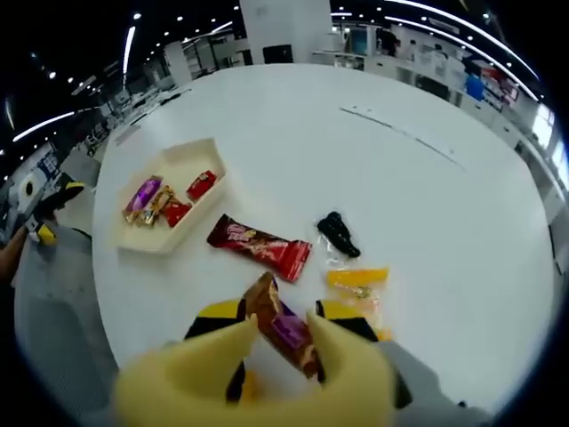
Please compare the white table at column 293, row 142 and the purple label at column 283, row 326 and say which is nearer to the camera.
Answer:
The purple label
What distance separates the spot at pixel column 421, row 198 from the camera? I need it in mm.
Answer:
182 millimeters
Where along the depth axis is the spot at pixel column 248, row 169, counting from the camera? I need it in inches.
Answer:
9.8 inches
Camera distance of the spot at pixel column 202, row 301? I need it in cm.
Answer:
15.2 centimeters
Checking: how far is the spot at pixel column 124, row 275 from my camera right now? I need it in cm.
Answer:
17.6 centimeters
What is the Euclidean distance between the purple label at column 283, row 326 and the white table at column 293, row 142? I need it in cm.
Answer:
25.3 centimeters
